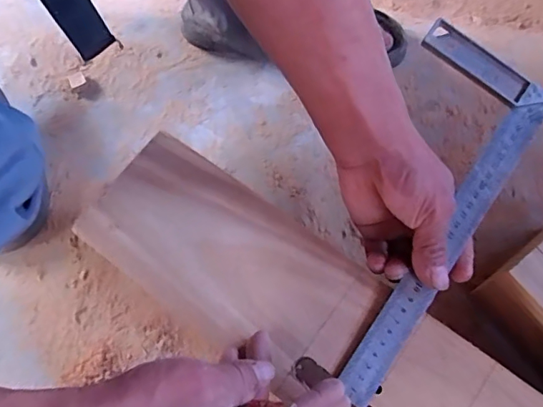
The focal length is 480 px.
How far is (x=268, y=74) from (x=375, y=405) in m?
0.406

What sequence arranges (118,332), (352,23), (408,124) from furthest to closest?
(118,332), (408,124), (352,23)

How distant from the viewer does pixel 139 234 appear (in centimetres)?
41.4

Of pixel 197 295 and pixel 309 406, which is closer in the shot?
pixel 309 406

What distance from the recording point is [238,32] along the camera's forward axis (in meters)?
0.559

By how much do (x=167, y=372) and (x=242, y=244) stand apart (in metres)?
0.143

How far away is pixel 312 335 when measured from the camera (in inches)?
14.65

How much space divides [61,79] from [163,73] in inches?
4.97

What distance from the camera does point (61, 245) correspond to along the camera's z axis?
548 millimetres

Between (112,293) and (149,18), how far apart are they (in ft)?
1.195

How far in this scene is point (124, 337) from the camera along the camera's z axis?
507 millimetres

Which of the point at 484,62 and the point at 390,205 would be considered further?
the point at 484,62

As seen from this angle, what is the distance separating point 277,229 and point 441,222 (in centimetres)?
13.2

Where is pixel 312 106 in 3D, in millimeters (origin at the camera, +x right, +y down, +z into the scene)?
(30, -69, 342)

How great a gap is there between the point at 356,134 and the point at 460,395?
8.14 inches

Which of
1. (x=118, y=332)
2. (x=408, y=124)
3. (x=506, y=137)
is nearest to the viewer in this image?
(x=408, y=124)

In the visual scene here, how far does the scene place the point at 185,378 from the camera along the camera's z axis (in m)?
0.278

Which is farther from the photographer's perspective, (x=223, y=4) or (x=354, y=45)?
(x=223, y=4)

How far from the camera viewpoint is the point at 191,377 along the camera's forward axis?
0.914ft

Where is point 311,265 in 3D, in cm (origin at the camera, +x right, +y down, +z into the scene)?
(3.3, 5.0, 38.9)

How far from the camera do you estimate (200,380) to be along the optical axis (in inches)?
11.02

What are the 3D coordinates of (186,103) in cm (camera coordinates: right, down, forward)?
(-10.2, -12.2, 59.6)

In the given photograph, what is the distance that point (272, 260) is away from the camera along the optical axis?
39.5 cm
